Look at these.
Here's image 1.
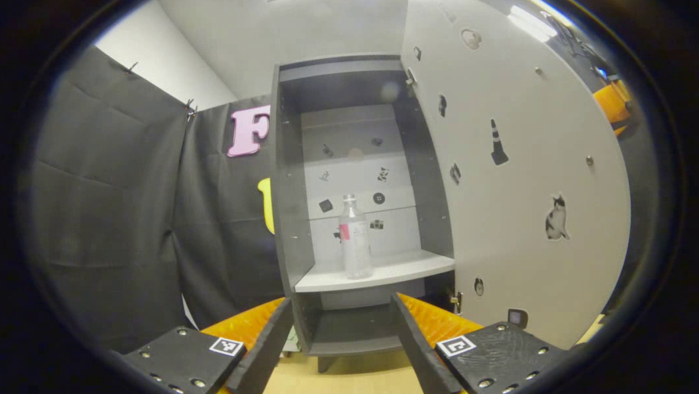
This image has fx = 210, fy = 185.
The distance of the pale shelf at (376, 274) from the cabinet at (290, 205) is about 0.27m.
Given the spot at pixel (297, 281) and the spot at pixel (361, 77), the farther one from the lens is the spot at pixel (361, 77).
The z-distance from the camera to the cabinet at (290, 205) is 0.48m.
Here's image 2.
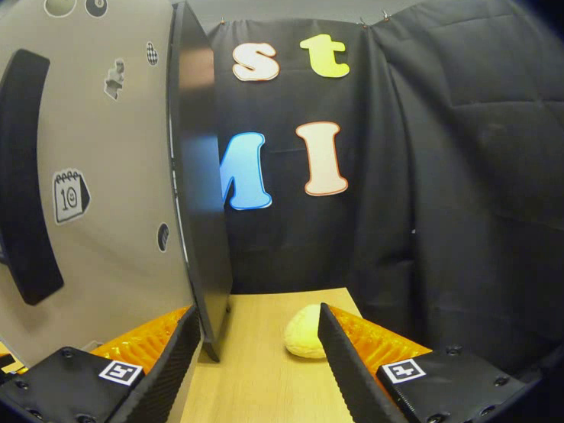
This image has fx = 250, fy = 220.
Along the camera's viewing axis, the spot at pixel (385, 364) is 0.07m out.
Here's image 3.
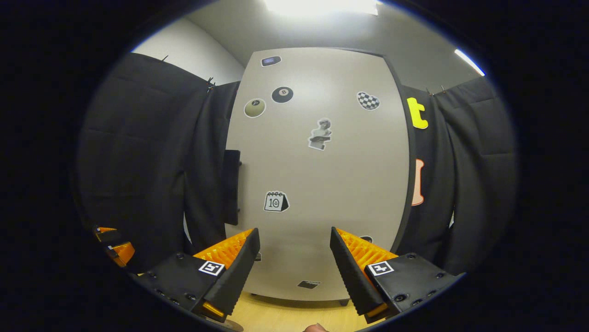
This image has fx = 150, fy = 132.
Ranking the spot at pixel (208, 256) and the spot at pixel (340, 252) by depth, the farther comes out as the spot at pixel (340, 252).
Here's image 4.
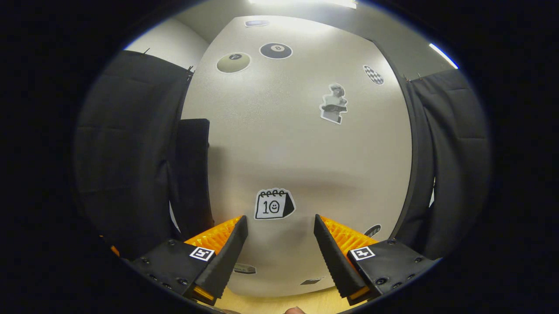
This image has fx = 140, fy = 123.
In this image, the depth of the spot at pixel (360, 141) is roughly 0.16m.
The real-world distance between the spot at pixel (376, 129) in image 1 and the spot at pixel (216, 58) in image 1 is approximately 2.31m.
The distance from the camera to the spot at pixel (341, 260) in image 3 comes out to 0.10m.
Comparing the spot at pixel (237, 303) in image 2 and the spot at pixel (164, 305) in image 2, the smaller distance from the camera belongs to the spot at pixel (164, 305) in image 2.
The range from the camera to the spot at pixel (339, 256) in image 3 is 0.10m.
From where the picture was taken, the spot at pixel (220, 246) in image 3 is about 0.09m away.
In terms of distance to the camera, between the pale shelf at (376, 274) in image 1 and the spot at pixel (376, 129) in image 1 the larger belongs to the spot at pixel (376, 129) in image 1.
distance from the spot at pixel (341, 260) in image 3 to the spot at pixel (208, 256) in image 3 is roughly 0.10m
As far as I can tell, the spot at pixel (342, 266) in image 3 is 0.09m from the camera.
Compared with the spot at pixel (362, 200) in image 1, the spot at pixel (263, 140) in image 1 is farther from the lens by 0.29m.
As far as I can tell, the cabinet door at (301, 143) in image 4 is 0.15m from the camera.
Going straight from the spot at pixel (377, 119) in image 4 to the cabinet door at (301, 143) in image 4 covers 0.13m.
